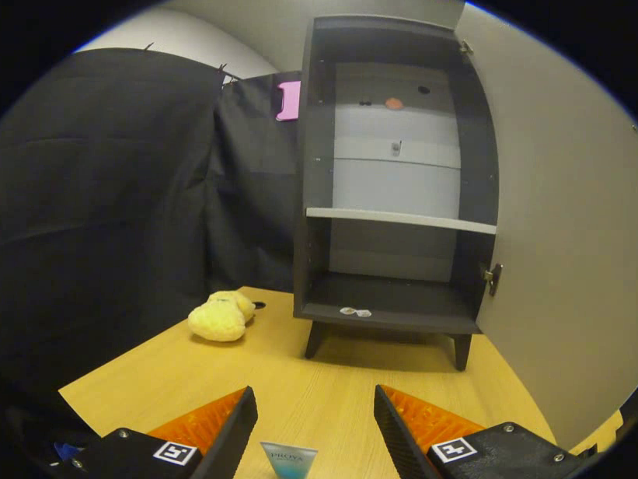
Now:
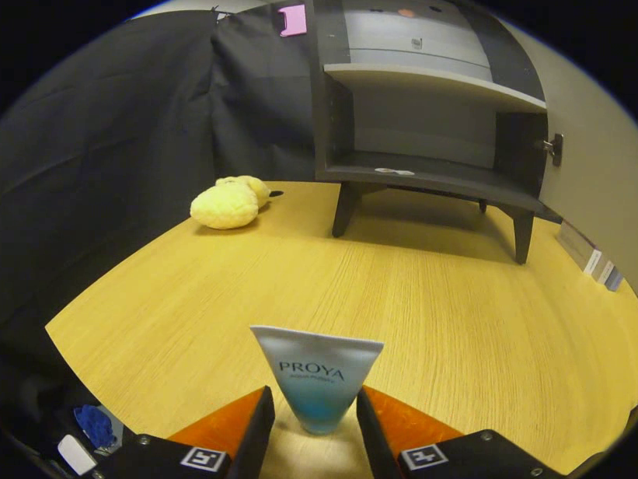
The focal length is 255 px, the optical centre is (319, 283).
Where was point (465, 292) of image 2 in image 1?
hidden
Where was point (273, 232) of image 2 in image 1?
[257, 349]
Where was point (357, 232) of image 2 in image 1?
[325, 353]
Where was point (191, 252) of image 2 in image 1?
[190, 357]
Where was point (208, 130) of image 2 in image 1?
[202, 224]
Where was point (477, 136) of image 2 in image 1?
[437, 251]
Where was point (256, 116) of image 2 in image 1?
[246, 218]
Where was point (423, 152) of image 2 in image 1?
[387, 271]
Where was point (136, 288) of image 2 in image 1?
[144, 383]
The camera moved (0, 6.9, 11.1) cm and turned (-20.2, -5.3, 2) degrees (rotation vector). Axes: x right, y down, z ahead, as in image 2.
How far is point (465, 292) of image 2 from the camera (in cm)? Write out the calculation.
Same point in image 1: hidden, so can't triangulate
Depth: about 26.5 cm
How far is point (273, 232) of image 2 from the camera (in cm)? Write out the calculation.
Same point in image 1: (257, 349)
Lens distortion: too large to triangulate
Depth: about 38.9 cm
